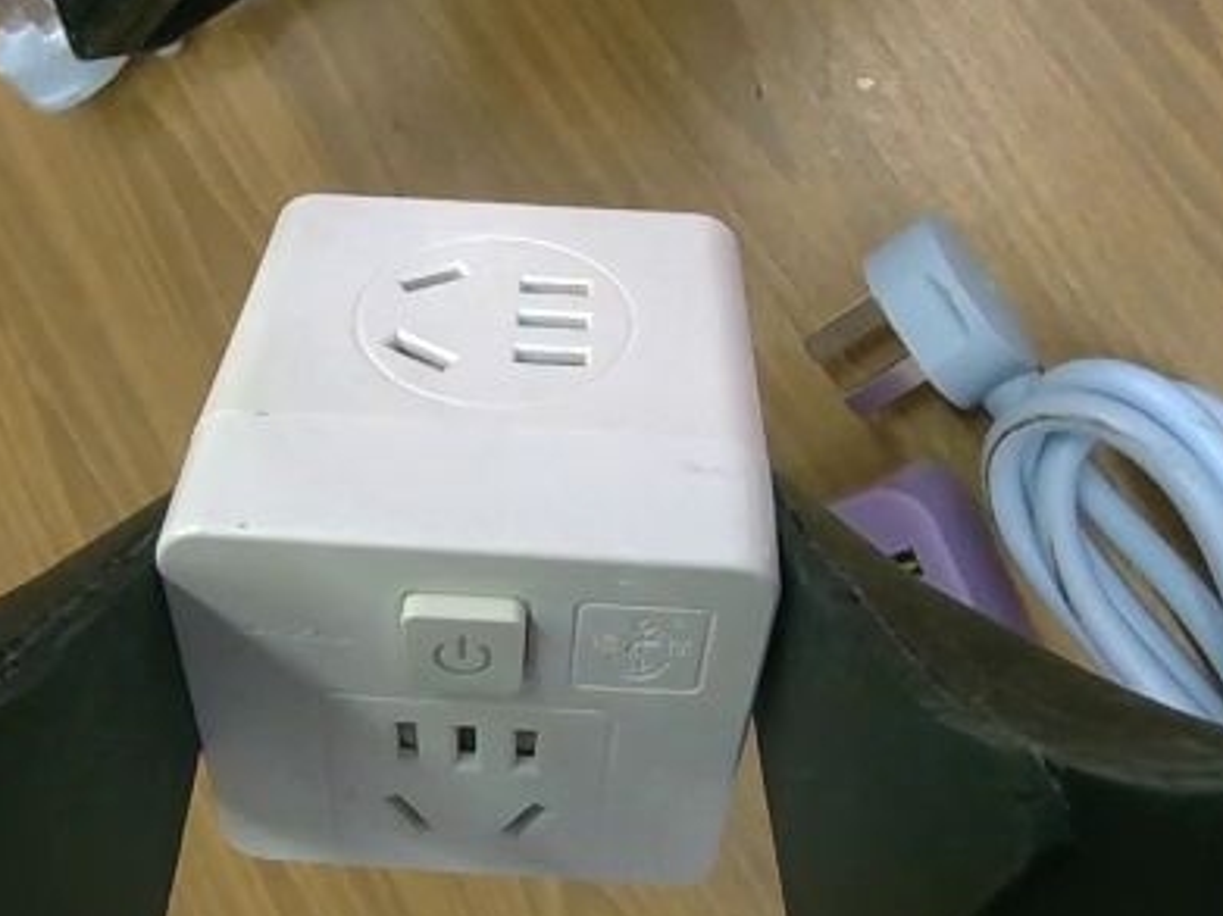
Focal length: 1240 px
<question>With the white plug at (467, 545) as the destination, does the purple power strip travel closer to the camera or farther from the camera?</question>
<answer>closer</answer>
<question>The purple power strip is the target. Which way does the white plug have to move in the image to reach it, right or left?</question>
<answer>right</answer>
<question>Does the white plug measure more than 10 cm in width?</question>
<answer>no</answer>
